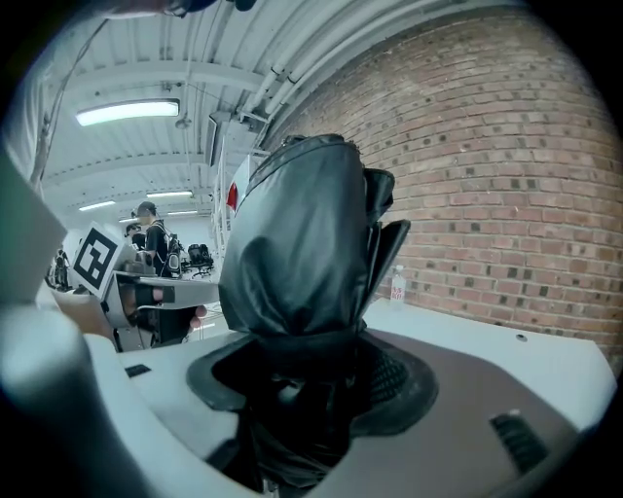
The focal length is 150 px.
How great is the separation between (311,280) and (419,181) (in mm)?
786

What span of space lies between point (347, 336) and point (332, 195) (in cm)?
8.1

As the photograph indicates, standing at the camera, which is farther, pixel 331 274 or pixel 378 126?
pixel 378 126

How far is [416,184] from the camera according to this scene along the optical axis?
0.576 m

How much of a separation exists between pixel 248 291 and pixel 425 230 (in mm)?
767

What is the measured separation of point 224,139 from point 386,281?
1.553m

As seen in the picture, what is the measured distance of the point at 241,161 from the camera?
3.771 ft

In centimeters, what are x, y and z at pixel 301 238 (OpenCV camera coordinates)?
(-0.5, -0.7, 7.7)

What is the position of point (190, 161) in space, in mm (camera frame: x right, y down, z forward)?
(-2224, -1671, 2016)

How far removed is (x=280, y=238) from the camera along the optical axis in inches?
3.07

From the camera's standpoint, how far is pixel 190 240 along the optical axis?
418.4 centimetres

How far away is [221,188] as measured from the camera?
3.206 feet

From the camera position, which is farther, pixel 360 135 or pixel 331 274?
pixel 360 135

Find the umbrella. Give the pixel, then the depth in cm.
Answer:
(302, 243), 7.7 cm

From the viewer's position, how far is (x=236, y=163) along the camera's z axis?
1166 millimetres

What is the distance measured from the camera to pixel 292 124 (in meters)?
1.283

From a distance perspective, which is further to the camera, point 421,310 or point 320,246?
point 421,310

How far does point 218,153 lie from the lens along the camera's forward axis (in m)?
1.891
